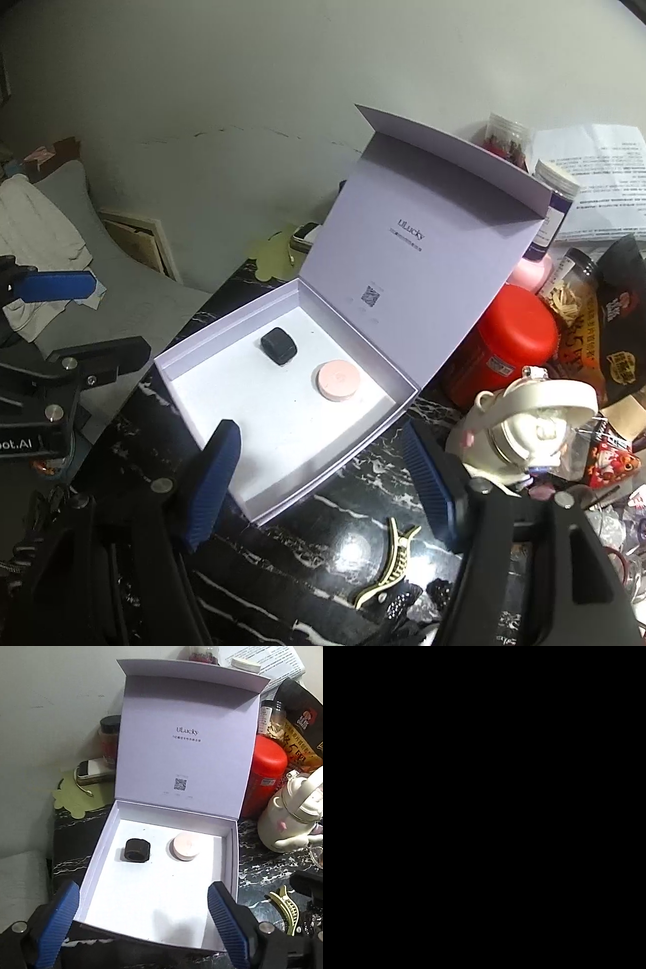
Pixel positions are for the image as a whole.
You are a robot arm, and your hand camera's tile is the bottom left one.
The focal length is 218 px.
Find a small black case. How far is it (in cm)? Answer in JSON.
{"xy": [137, 849], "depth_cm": 35.4}
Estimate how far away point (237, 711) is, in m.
0.293
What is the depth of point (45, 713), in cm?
39.9
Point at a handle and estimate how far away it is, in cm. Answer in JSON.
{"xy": [305, 791], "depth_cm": 24.4}
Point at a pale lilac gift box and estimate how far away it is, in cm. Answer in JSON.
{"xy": [233, 866], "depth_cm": 33.4}
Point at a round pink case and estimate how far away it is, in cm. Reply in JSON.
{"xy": [184, 847], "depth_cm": 37.5}
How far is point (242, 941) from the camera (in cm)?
6.7
